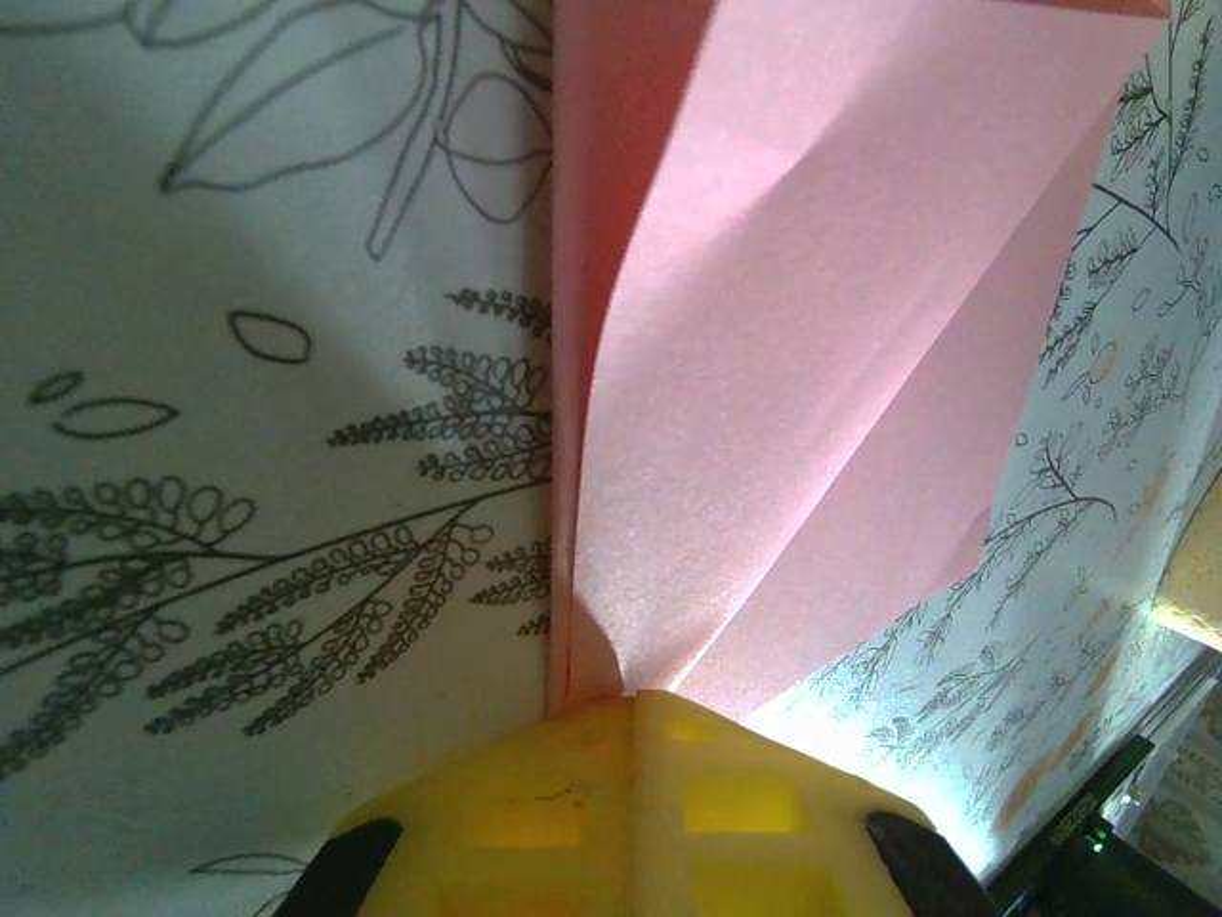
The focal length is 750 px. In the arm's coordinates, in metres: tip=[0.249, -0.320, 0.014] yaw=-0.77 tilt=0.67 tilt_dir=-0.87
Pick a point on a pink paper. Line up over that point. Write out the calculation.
Pink paper: at (863, 148)
Going straight down, the gripper lands at: (627, 727)
Error right in the image ~ 0.026 m
Error up in the image ~ 0.067 m
Image right, in the arm's axes = (cos(yaw), sin(yaw)) = (cos(-0.77), sin(-0.77)) = (0.718, -0.696)
Image up, in the arm's axes = (-sin(yaw), cos(yaw)) = (0.696, 0.718)
Move = error right * image right + error up * image up = 0.026 * (0.718, -0.696) + 0.067 * (0.696, 0.718) = (0.065, 0.030) m
Goal = tip + move = (0.249, -0.320) + (0.065, 0.030) = (0.314, -0.290) m
Length of the move = sqrt(0.065**2 + 0.030**2) = 0.072 m
Lined up before the move (within 0.02 m)? 0.072 >= 0.02, so no
